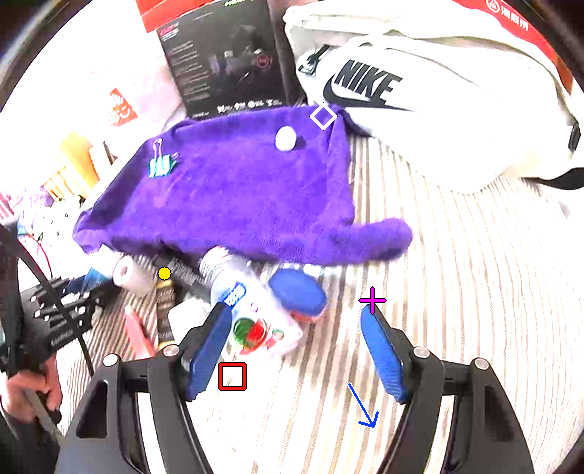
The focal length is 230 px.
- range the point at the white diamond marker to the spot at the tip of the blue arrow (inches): 12.0
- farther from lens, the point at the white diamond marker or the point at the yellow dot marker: point at the white diamond marker
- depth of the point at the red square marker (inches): 5.2
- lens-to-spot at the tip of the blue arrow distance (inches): 4.0
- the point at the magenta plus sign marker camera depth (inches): 5.8
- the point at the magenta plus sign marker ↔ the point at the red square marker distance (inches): 4.3
